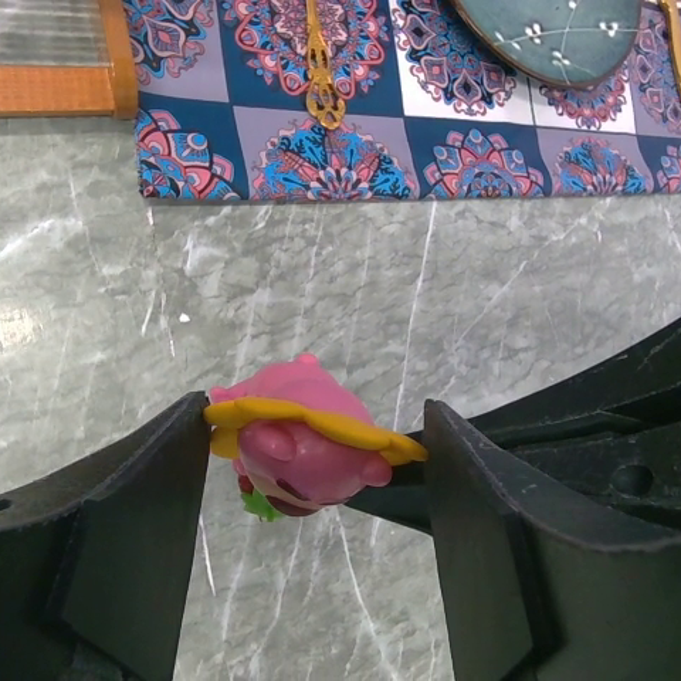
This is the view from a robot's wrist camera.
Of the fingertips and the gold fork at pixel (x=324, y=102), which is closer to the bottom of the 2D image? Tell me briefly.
The fingertips are nearer the bottom of the 2D image than the gold fork at pixel (x=324, y=102).

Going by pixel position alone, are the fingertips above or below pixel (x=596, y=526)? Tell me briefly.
In the photo, the fingertips are above pixel (x=596, y=526).

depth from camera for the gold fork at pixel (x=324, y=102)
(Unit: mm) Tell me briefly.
The camera is 336 millimetres from the gold fork at pixel (x=324, y=102).

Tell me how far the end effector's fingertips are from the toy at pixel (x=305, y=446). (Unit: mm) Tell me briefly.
12 millimetres from the fingertips.

